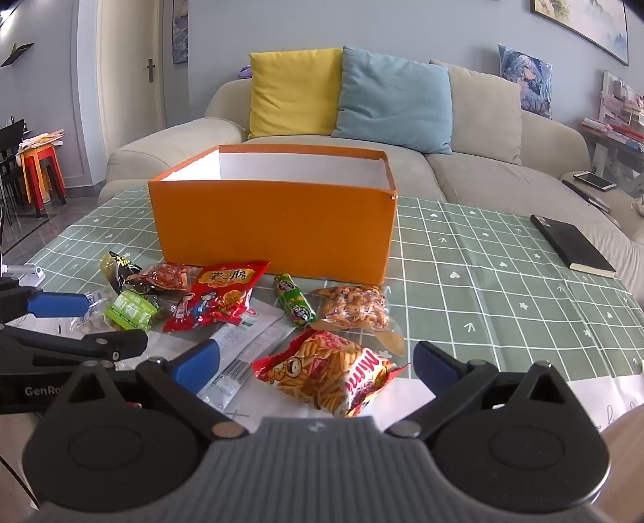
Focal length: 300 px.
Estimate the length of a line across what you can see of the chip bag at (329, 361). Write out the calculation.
Physical span: about 5.8 cm
Opposite edges: (310, 406), (341, 336)
Span in the image = sqrt((341 - 310)^2 + (406 - 336)^2) = 77 px
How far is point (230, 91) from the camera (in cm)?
118.6
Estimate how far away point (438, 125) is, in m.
0.917
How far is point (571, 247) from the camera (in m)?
0.427
